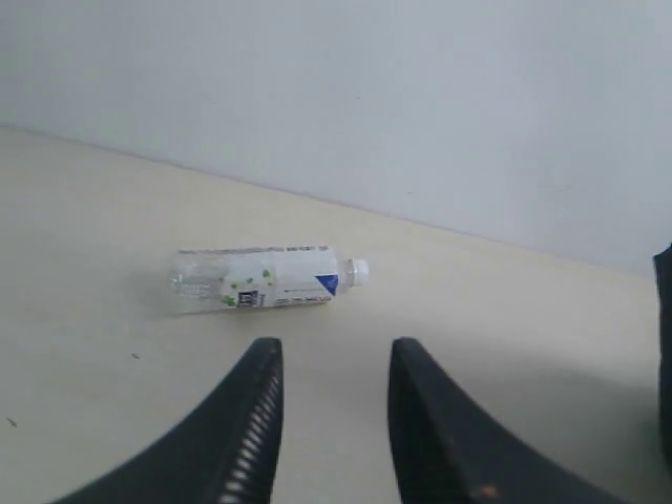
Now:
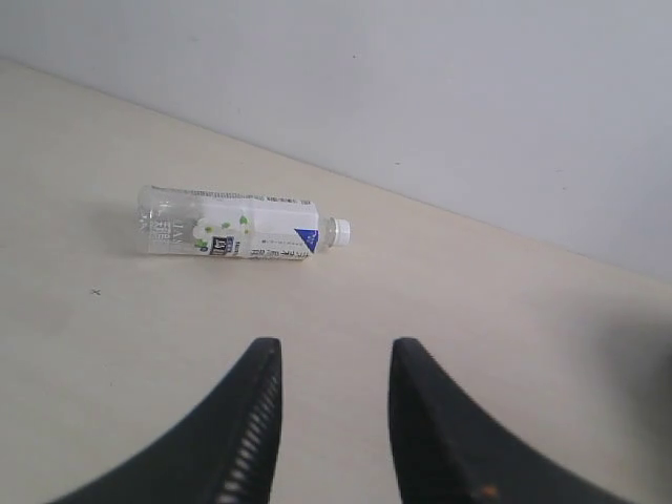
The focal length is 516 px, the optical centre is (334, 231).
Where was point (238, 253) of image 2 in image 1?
[264, 304]
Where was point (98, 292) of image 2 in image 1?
[138, 356]
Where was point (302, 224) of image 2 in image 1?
[322, 270]
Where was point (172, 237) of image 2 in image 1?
[201, 297]
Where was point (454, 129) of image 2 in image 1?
[461, 157]
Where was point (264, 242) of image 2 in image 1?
[286, 291]
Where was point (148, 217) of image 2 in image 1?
[178, 281]
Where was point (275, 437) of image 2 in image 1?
on the gripper
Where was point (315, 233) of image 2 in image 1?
[334, 277]
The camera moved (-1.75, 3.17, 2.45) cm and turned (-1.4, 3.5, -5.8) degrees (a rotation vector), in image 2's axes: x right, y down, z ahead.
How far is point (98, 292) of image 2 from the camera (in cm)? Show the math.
Match in image 1: (138, 356)
Lens distortion: small
Corrected for the turn = (138, 356) rotated by (1.4, -3.5, 5.8) degrees = (91, 323)
Parallax in y = 323 − 292 = 31 px
Pixels from centre = 323 − 231 = 92 px
Depth = (focal length × move down − pixels from centre × move ahead) / parallax = (516 × 3.17 − 92 × 2.45) / 31 = (1635.72 − 225.4) / 31 = 1410.32 / 31 = 45.5 cm
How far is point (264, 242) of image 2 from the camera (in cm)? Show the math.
Match in image 1: (286, 291)
Lens distortion: small
Corrected for the turn = (286, 291) rotated by (1.4, -3.5, 5.8) degrees = (249, 272)
Parallax in y = 272 − 242 = 30 px
Pixels from centre = 272 − 231 = 41 px
Depth = (focal length × move down − pixels from centre × move ahead) / parallax = (516 × 3.17 − 41 × 2.45) / 30 = (1635.72 − 100.45) / 30 = 1535.27 / 30 = 51.2 cm
